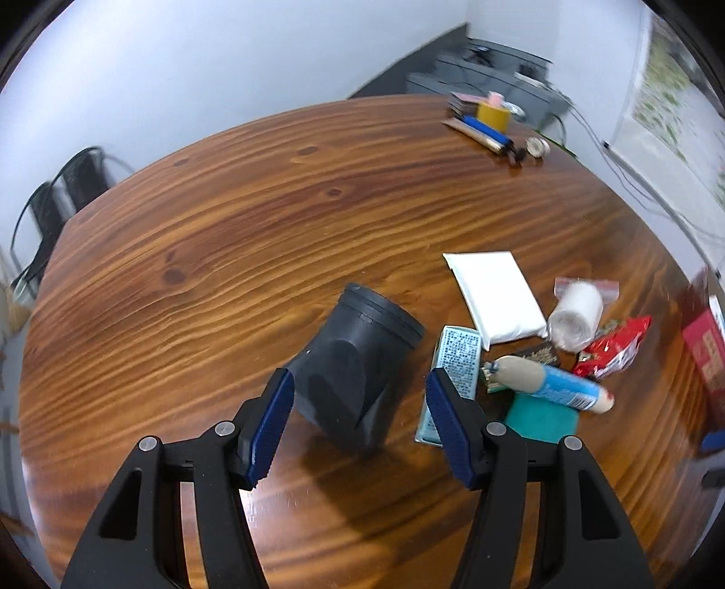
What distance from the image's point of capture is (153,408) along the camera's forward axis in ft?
0.48

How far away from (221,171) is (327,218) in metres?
0.19

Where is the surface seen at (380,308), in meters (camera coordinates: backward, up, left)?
(-0.129, -0.003, -0.010)

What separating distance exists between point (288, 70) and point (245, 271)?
160.3cm

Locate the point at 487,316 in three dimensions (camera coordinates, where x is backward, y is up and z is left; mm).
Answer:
(-164, -9, -82)

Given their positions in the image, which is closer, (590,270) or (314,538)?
(314,538)

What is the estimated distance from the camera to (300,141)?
337 mm

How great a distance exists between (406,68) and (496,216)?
1786mm

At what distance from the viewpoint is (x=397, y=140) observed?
332 millimetres

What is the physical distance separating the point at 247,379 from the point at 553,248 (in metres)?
0.29

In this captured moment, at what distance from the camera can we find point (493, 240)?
0.22 m

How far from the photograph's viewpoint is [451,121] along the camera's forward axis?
376 millimetres

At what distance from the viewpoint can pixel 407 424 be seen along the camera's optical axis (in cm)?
14.5

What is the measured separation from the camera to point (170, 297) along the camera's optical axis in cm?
19.6

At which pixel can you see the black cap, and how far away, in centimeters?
(357, 362), 12.6 centimeters

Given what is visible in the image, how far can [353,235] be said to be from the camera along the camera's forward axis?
0.23 m

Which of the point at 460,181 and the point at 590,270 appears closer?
the point at 590,270

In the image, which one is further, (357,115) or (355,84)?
(355,84)
